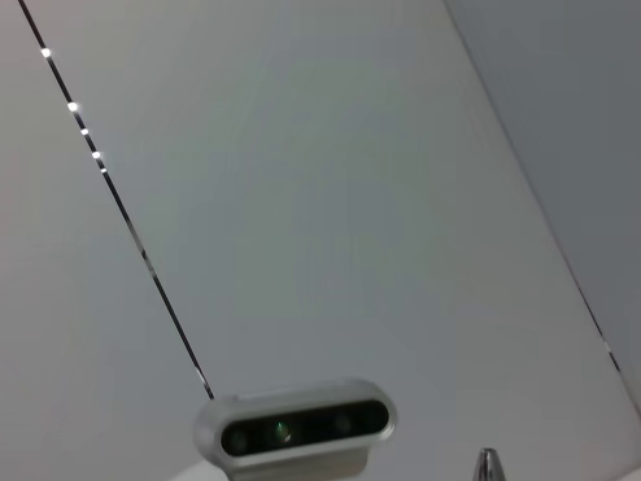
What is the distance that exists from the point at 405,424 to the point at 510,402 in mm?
115

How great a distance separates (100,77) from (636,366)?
61.4 centimetres

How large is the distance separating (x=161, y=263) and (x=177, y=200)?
2.59 inches

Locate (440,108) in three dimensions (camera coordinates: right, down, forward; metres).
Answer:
(0.128, -0.141, 0.837)

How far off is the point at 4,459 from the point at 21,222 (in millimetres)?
225

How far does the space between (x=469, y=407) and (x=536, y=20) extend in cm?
39.7

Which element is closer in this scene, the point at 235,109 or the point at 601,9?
the point at 601,9

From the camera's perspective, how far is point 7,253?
75.5 cm

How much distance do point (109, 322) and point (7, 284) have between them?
0.103m

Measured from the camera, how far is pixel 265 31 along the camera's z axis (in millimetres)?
806

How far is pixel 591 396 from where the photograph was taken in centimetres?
85.9

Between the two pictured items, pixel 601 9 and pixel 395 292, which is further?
pixel 395 292

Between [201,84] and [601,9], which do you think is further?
[201,84]

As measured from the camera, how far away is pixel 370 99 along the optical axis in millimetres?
824

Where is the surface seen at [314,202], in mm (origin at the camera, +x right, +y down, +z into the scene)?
(-6, -39, 812)

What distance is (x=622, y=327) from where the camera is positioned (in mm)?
810

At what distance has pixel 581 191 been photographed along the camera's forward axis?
757 millimetres

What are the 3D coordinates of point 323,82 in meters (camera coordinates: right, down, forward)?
(0.003, -0.166, 0.816)

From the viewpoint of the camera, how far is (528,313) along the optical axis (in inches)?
33.36

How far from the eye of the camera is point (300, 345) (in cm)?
80.7

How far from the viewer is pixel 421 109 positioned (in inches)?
32.79
